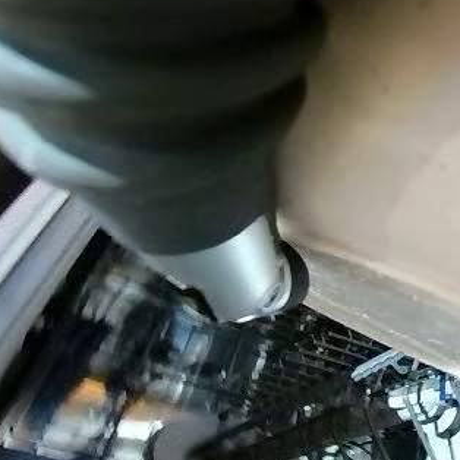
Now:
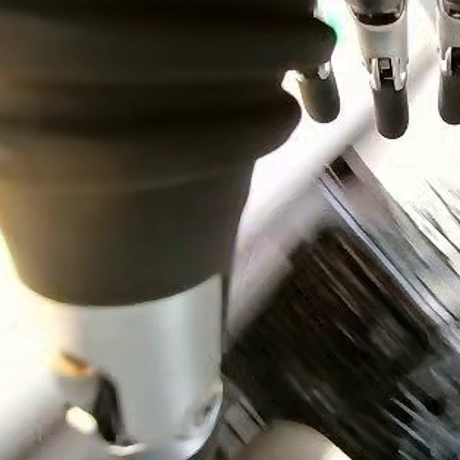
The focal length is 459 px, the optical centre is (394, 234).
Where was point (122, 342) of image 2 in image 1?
moved
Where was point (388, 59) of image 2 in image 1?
moved
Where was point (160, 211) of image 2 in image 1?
on the gripper
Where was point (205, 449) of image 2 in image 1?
on the gripper
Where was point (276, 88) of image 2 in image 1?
on the gripper
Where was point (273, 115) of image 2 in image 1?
on the gripper
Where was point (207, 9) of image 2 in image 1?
on the gripper
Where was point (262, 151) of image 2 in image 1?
on the gripper
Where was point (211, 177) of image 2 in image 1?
on the gripper
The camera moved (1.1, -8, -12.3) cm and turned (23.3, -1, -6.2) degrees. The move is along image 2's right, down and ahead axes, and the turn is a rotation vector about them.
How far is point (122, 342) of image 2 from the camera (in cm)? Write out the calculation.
In image 1: it moved, so can't triangulate
Depth ≈ 7.3 cm
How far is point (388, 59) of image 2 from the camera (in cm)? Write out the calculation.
In image 1: it moved, so can't triangulate
Depth ≈ 15.1 cm
